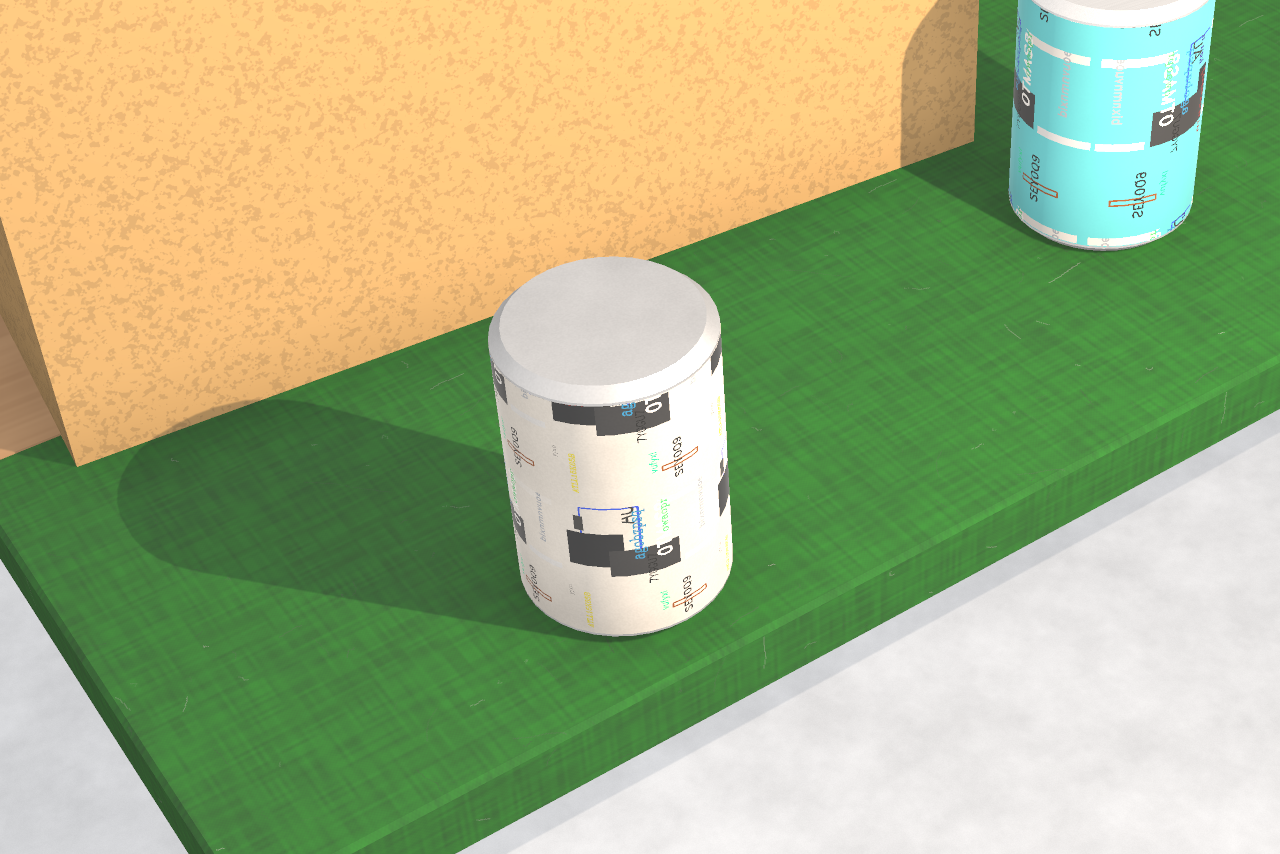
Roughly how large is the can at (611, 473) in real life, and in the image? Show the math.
Physical span ≈ 12.6 cm
Endpoints: (600, 257), (620, 635)
Apparent span = √((620 - 600)² + (635 - 257)²) = 379 px
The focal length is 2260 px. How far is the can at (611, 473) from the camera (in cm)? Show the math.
Depth = focal length × physical span / apparent span = 2260 × 12.6 / 379 = 75.1 cm
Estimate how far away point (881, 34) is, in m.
0.913
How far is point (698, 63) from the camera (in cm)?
87.7
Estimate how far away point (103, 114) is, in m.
0.769
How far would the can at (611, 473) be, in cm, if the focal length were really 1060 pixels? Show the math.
Depth = focal length × physical span / apparent span = 1060 × 12.6 / 379 = 35.2 cm
